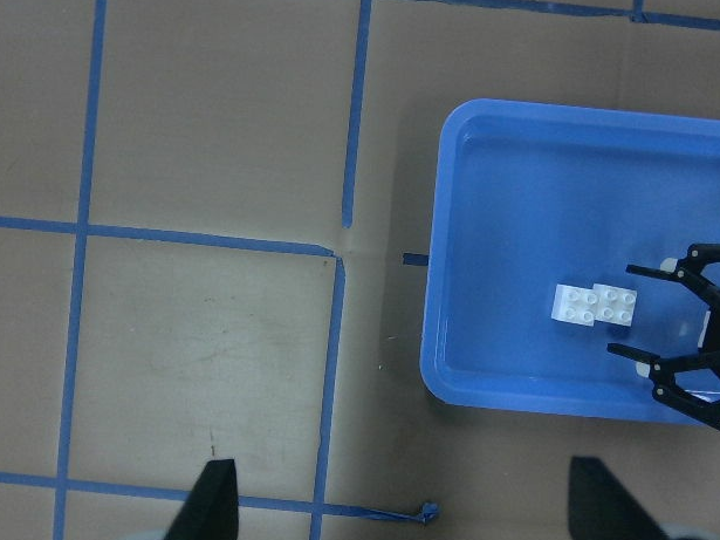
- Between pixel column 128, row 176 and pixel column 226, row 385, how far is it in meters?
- My estimate is 0.216 metres.
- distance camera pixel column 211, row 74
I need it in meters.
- Pixel column 211, row 74 sits about 0.499 metres away.
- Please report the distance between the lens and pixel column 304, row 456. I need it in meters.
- About 0.511 metres from the camera.
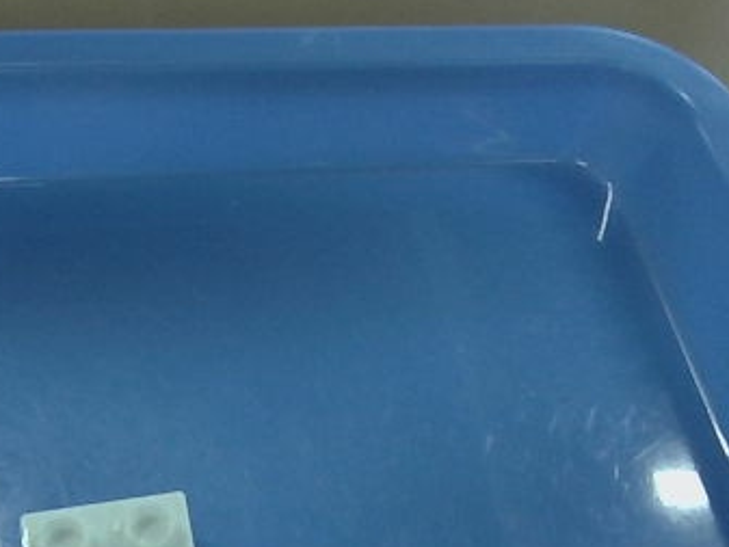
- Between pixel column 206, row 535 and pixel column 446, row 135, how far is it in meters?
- My estimate is 0.131 metres.
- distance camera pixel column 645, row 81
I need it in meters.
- Pixel column 645, row 81 sits about 0.278 metres away.
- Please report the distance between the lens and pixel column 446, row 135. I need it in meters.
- About 0.282 metres from the camera.
